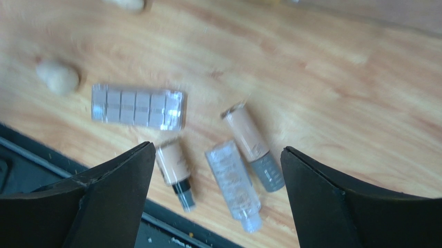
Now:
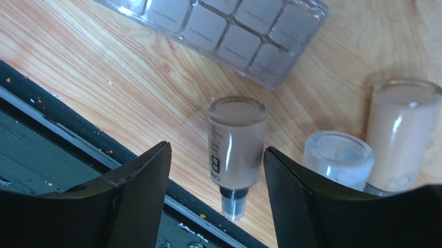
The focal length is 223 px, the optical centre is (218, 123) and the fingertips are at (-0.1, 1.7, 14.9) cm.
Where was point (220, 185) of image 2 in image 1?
[169, 183]
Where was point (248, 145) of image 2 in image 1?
[172, 155]
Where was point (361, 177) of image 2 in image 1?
[227, 154]
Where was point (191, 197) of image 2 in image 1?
[178, 219]
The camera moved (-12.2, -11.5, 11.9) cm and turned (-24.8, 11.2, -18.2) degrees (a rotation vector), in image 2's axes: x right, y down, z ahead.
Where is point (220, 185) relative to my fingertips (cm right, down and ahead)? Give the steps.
Same point in image 1: (169, 183)
Lens distortion: small
Without the rotation = (169, 183) rotated by (24.8, -11.2, 18.2) degrees = (119, 60)
Disparity in y = 60 − 185 = -125 px
Pixels from centre = 60 − 123 = -63 px
Depth = (focal length × move down − pixels from centre × move ahead) / disparity = (223 × (-11.5) − (-63) × 11.9) / (-125) = (-2564.5 − (-749.7)) / (-125) = -1814.8 / (-125) = 14.5 cm
Right of the camera = (x − centre x) × depth / focal length = (220 − 218) × 14.5 / 223 = 0.1 cm
Down from the camera = (y − centre y) × depth / focal length = (185 − 123) × 14.5 / 223 = 4.0 cm
Offset = (right, down, depth) − fingertips = (0.1, 4.0, 14.5) − (-0.1, 1.7, 14.9) = (0.2, 2.3, -0.4) cm
Would closing now pinch that exact spot? maybe
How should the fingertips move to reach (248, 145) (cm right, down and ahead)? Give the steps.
Same point in image 1: (172, 155)
Lens distortion: small
Without the rotation = (172, 155) rotated by (24.8, -11.2, 18.2) degrees = (128, 31)
Disparity in x = 128 − 248 = -120 px
Pixels from centre = 128 − 218 = -90 px
Depth = (focal length × move right − pixels from centre × move ahead) / disparity = (223 × (-12.2) − (-90) × 11.9) / (-120) = (-2720.6 − (-1071)) / (-120) = -1649.6 / (-120) = 13.7 cm
Right of the camera = (x − centre x) × depth / focal length = (248 − 218) × 13.7 / 223 = 1.8 cm
Down from the camera = (y − centre y) × depth / focal length = (145 − 123) × 13.7 / 223 = 1.4 cm
Offset = (right, down, depth) − fingertips = (1.8, 1.4, 13.7) − (-0.1, 1.7, 14.9) = (1.9, -0.3, -1.2) cm
Would closing now pinch that exact spot? maybe
